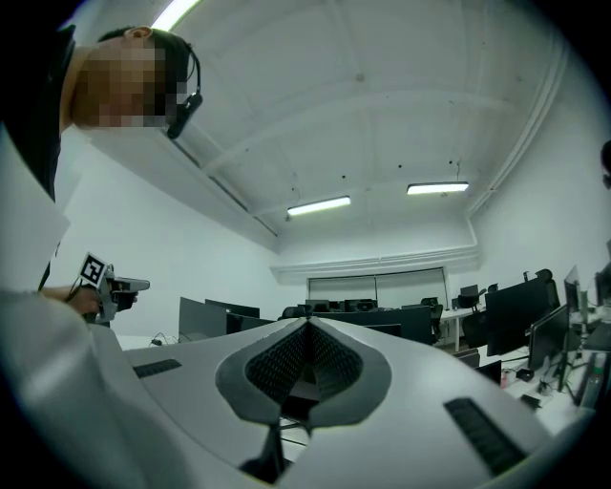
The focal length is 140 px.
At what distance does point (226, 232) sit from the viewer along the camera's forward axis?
8.850 feet

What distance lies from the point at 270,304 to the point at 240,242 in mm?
1800

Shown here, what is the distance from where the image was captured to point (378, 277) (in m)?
3.517

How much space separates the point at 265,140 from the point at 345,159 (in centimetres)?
136.8

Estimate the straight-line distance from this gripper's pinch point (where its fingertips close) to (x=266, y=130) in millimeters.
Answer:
2397

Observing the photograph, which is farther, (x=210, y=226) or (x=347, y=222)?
(x=347, y=222)

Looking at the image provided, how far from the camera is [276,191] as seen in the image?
3050mm

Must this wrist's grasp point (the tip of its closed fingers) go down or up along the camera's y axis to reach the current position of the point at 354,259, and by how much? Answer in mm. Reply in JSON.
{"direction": "down", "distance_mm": 264}

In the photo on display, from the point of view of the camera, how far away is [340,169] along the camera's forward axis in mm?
2486

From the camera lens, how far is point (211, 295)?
2.081m

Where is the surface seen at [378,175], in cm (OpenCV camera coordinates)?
(134.8, -136.6, 249.9)

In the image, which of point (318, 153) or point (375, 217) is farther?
point (375, 217)

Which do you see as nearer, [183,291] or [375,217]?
[183,291]

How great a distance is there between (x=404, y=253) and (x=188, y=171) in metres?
4.516

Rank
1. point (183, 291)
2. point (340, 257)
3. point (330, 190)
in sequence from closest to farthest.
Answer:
point (183, 291) < point (330, 190) < point (340, 257)

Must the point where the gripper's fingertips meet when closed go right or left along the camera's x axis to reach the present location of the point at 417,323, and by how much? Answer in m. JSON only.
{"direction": "right", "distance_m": 0.556}

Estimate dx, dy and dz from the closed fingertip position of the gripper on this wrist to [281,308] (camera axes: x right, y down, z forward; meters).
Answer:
(-0.814, 1.810, 3.887)

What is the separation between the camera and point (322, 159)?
2304mm

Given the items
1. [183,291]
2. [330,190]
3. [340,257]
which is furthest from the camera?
[340,257]

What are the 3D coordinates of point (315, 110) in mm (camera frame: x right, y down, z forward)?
(81, -1738, 1459)

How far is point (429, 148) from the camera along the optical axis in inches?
70.17

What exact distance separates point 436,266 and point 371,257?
6.132ft

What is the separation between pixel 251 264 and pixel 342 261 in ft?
6.977

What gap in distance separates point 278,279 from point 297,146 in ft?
11.336

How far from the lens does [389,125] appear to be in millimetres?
1627

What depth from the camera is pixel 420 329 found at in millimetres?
561

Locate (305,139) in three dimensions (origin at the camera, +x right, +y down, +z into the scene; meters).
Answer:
(-0.051, -1.670, 1.993)
